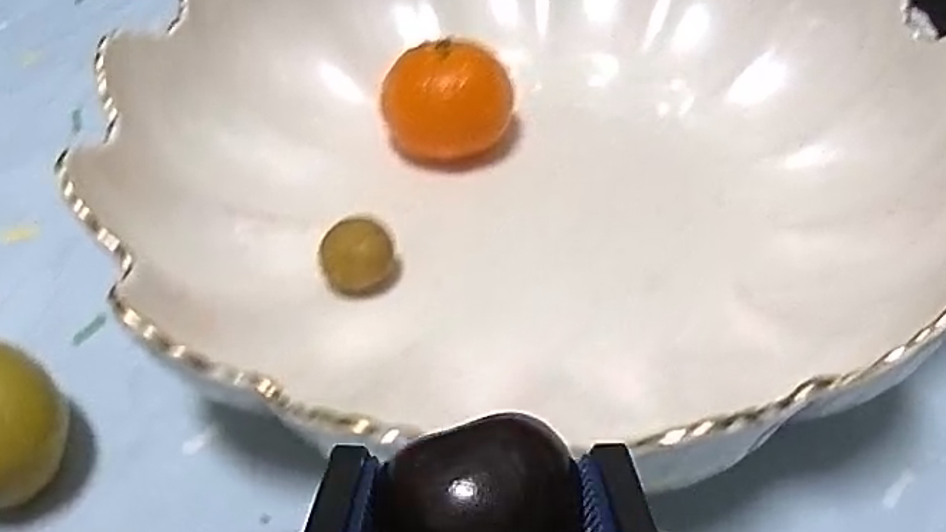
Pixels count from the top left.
In this gripper camera view, is the orange at (445, 102) narrow enough to fit between fingers that open to 2 centimeters?
1) Yes
2) No
2)
In relation to the bowl at (738, 205), is the orange at (445, 102) right or left in the image?
1) right
2) left
2)
For reaching the bowl at (738, 205), does the orange at (445, 102) go up or down in the picture?
1) up
2) down
2)
